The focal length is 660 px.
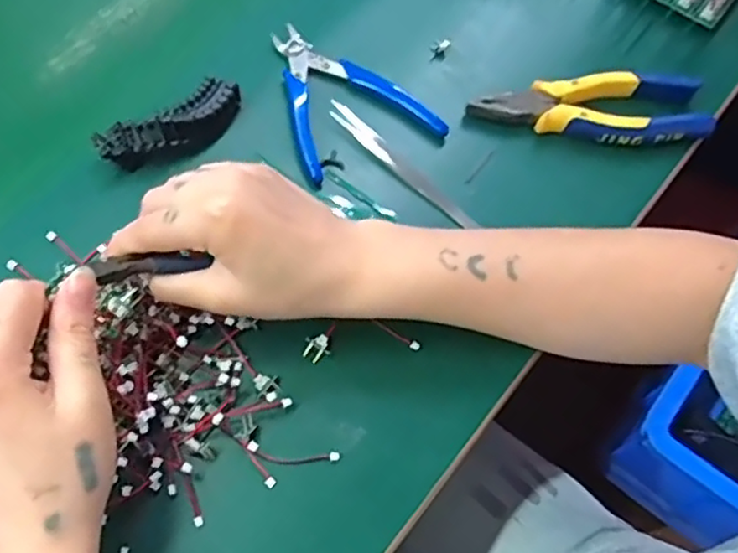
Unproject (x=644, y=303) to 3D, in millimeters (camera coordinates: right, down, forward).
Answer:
(137, 14, 347)

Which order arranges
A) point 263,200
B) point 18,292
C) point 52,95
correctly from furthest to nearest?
point 52,95, point 263,200, point 18,292

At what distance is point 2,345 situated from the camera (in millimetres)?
256

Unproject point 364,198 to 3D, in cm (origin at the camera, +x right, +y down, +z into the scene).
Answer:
(-0.4, -5.0, 42.5)

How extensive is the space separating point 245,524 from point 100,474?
94 millimetres

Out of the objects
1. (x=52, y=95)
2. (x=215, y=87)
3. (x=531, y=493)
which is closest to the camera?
(x=215, y=87)

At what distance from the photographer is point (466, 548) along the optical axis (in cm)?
48.8

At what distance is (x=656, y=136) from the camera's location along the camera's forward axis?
45.8cm

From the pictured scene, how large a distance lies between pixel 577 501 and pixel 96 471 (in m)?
0.39

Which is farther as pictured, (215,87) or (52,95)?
(52,95)

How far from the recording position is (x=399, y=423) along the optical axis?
36.7 cm

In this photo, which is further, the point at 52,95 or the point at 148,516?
the point at 52,95

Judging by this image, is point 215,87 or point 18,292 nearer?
point 18,292

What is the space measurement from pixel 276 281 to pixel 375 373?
0.305 ft

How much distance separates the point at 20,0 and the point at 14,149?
18.8 cm

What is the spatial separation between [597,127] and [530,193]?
0.06 meters

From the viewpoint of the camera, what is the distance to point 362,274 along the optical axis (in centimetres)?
33.3

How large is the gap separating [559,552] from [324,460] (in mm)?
225

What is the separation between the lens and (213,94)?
1.369ft

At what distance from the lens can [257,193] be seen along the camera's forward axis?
31.3 centimetres

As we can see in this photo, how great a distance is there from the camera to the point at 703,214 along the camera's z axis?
2.870 feet

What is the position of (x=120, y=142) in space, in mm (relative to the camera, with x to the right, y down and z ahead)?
(-154, -83, 397)

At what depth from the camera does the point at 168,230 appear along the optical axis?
0.30m
